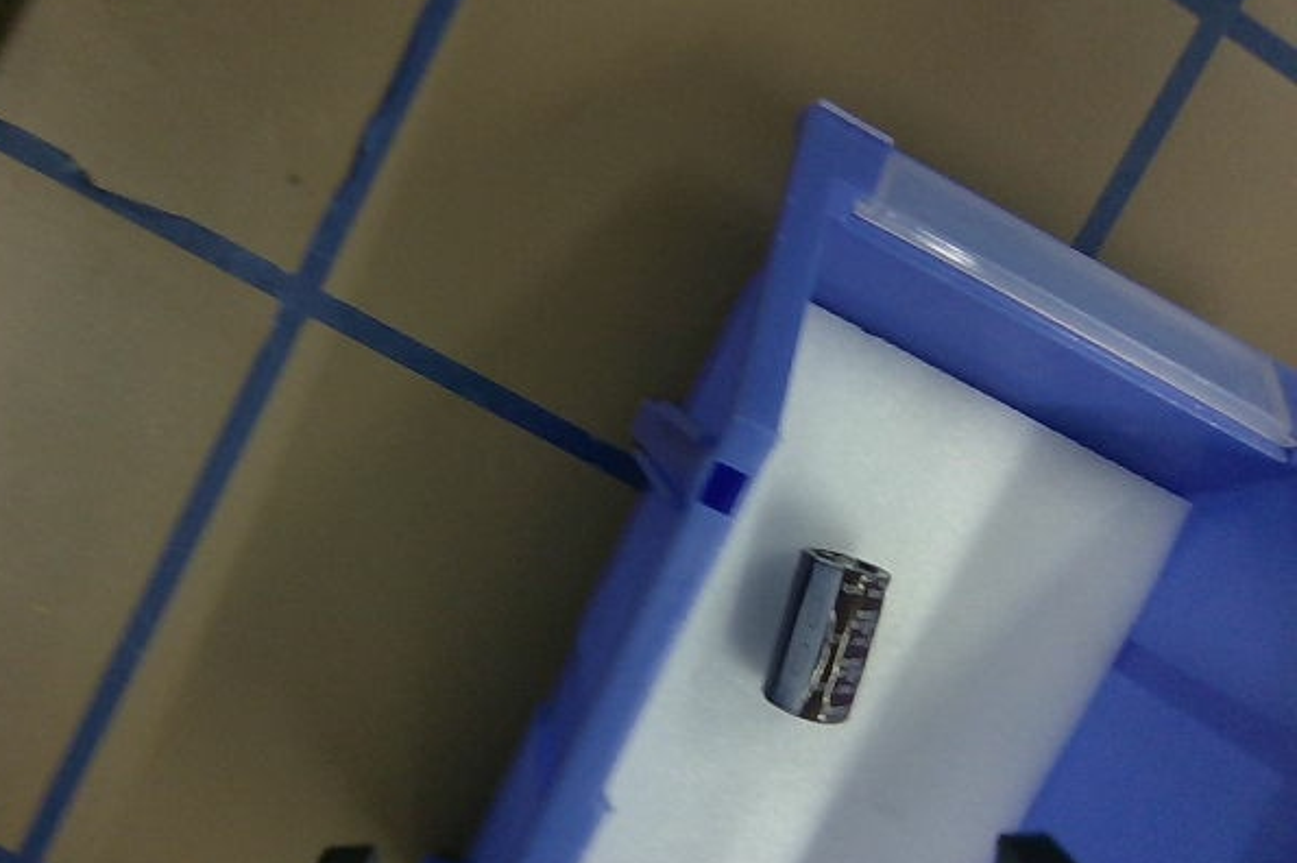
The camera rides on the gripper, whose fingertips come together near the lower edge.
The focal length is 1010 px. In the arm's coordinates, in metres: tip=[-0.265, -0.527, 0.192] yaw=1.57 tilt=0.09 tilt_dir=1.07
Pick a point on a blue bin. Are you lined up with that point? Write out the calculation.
Blue bin: pixel (622, 687)
Where the gripper would land: (626, 681)
Gap right in the image ≈ -0.001 m
Gap up in the image ≈ -0.002 m
Image right, in the arm's axes = (cos(yaw), sin(yaw)) = (cos(1.57), sin(1.57)) = (0.001, 1.000)
Image up, in the arm's axes = (-sin(yaw), cos(yaw)) = (-1.000, 0.001)
Move = gap right × image right + gap up × image up = -0.001 × (0.001, 1.000) + (-0.002) × (-1.000, 0.001) = (0.002, -0.001) m
New position = tip + move = (-0.265, -0.527) + (0.002, -0.001) = (-0.263, -0.528) m
Length of the move = √(0.002² + (-0.001)²) = 0.002 m
Lined up (within 0.02 m)? 0.002 < 0.02, so yes
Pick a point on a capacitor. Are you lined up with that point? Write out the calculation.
Capacitor: pixel (829, 635)
Where the gripper would land: (626, 681)
Gap right in the image ≈ 0.078 m
Gap up in the image ≈ -0.018 m (measured parallel to the ground, though from here the point appears above the landing spot)
Image right, in the arm's axes = (cos(yaw), sin(yaw)) = (cos(1.57), sin(1.57)) = (0.001, 1.000)
Image up, in the arm's axes = (-sin(yaw), cos(yaw)) = (-1.000, 0.001)
Move = gap right × image right + gap up × image up = 0.078 × (0.001, 1.000) + (-0.018) × (-1.000, 0.001) = (0.018, 0.078) m
New position = tip + move = (-0.265, -0.527) + (0.018, 0.078) = (-0.247, -0.449) m
Length of the move = √(0.018² + 0.078²) = 0.080 m
Lined up (within 0.02 m)? 0.080 ≥ 0.02, so no
